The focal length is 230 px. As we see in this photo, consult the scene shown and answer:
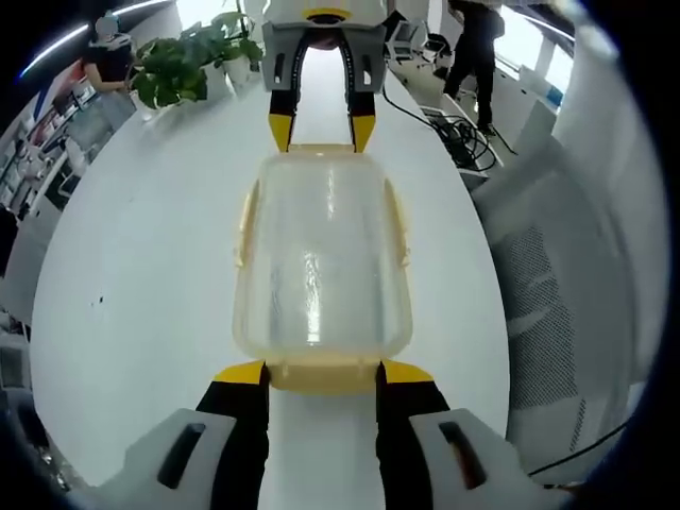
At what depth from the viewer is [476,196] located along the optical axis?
0.950 ft

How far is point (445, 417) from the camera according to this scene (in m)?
0.06

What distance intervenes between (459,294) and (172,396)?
1.159ft

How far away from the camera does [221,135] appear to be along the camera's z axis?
0.37 m

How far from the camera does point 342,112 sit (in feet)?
1.27

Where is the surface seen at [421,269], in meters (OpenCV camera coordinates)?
(0.096, 0.013, 0.239)

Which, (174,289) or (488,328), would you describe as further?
(174,289)

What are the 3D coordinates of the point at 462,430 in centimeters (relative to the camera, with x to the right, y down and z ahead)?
(4.2, 5.7, 4.9)

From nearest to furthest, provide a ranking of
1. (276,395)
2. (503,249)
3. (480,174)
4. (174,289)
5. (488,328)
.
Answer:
1. (276,395)
2. (488,328)
3. (174,289)
4. (503,249)
5. (480,174)

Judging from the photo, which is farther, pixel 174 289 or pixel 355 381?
pixel 174 289

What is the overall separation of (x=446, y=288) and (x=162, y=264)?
36.5 centimetres

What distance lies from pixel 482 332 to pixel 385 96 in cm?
52.2

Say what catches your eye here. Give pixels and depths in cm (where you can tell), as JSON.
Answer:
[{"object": "clear container", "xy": [322, 255]}, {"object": "end latch", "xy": [322, 377], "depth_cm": 11.0}]

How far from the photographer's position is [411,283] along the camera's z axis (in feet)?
0.76

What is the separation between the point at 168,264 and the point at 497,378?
0.43m

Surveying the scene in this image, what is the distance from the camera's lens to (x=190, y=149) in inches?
13.99

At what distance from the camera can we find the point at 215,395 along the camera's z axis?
0.07 m

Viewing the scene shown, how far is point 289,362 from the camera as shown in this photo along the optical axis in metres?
0.11
